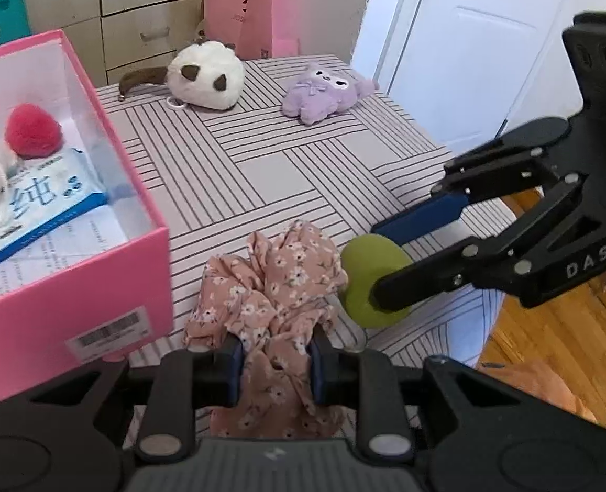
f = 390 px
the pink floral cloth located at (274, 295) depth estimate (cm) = 15.1
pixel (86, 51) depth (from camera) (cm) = 91.0
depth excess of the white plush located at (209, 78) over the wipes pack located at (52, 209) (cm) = 10.3
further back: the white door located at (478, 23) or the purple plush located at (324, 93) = white door
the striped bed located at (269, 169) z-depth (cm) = 37.3
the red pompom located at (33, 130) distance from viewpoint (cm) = 29.3
